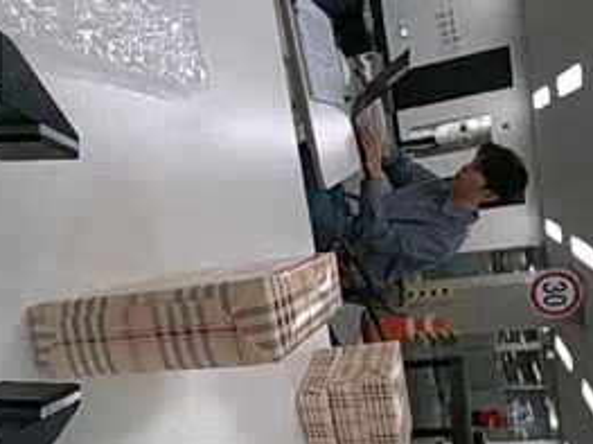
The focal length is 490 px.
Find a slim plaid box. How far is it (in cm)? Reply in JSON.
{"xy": [176, 325], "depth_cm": 17.1}
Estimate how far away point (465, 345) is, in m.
8.02
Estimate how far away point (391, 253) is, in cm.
179.7
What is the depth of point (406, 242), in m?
1.76
